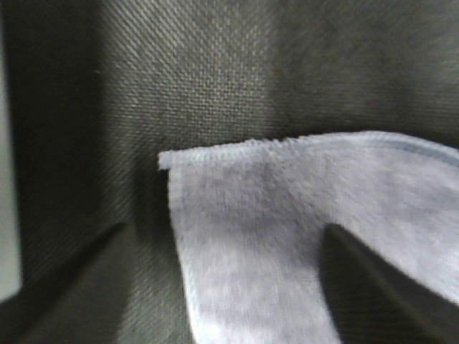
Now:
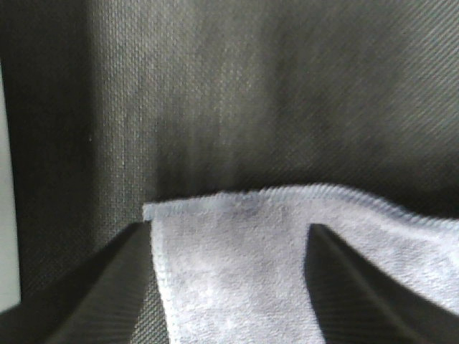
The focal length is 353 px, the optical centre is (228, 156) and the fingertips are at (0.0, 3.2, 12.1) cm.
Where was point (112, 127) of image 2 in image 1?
[123, 59]
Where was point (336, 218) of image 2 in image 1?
[393, 171]
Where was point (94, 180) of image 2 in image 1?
[101, 122]
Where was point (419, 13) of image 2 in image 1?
out of view
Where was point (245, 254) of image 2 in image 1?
[278, 211]
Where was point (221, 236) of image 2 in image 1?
[251, 190]
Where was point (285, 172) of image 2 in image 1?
[332, 115]
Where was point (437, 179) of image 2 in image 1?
out of view
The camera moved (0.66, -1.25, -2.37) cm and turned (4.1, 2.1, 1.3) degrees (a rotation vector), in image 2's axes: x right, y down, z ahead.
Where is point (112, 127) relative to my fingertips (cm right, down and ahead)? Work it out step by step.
Match in image 1: (123, 59)
Lens distortion: small
Corrected for the turn = (123, 59) rotated by (-4.1, -2.1, -1.3) degrees = (109, 87)
Parallax in y = 87 - 127 = -40 px
Pixels from centre = 87 - 156 = -69 px
Depth = (focal length * move down - pixels from centre * move ahead) / parallax = (353 * (-1.25) - (-69) * (-2.37)) / (-40) = (-441.25 - 163.53) / (-40) = -604.78 / (-40) = 15.1 cm
Right of the camera = (x - centre x) * depth / focal length = (112 - 228) * 15.1 / 353 = -5.0 cm
Down from the camera = (y - centre y) * depth / focal length = (127 - 156) * 15.1 / 353 = -1.2 cm
From the fingertips = (right, down, depth) - fingertips = (-5.0, -1.2, 15.1) - (0.0, 3.2, 12.1) = (-5.0, -4.4, 3.0) cm
Between the fingers? no
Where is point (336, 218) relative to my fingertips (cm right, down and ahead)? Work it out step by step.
Match in image 1: (393, 171)
Lens distortion: small
Corrected for the turn = (393, 171) rotated by (-4.1, -2.1, -1.3) degrees = (379, 192)
Parallax in x = 379 - 336 = 43 px
Pixels from centre = 379 - 228 = 151 px
Depth = (focal length * move right - pixels from centre * move ahead) / parallax = (353 * 0.66 - 151 * (-2.37)) / 43 = (232.98 - (-357.87)) / 43 = 590.85 / 43 = 13.7 cm
Right of the camera = (x - centre x) * depth / focal length = (336 - 228) * 13.7 / 353 = 4.2 cm
Down from the camera = (y - centre y) * depth / focal length = (218 - 156) * 13.7 / 353 = 2.4 cm
From the fingertips = (right, down, depth) - fingertips = (4.2, 2.4, 13.7) - (0.0, 3.2, 12.1) = (4.2, -0.8, 1.6) cm
Between the fingers? no
